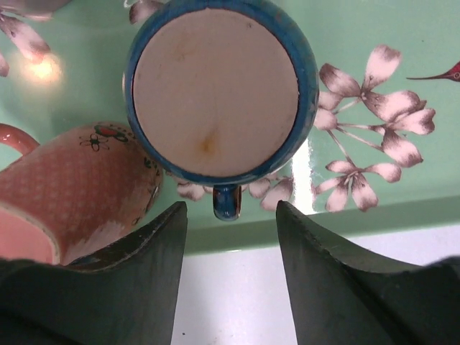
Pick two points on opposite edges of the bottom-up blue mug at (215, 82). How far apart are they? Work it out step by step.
Physical size ≈ 7.5 cm
Opposite edges: (147, 20), (294, 153)
Size in the image = √((294 - 147)² + (153 - 20)²) = 198 px
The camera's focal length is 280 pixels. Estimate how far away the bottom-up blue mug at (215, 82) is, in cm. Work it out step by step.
Distance = focal length × physical size / size in the image = 280 × 7.5 / 198 = 10.6 cm
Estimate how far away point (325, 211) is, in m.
0.188
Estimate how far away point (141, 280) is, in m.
0.075
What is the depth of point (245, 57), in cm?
10.0
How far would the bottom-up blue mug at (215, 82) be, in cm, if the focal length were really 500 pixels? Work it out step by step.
Distance = focal length × physical size / size in the image = 500 × 7.5 / 198 = 18.9 cm
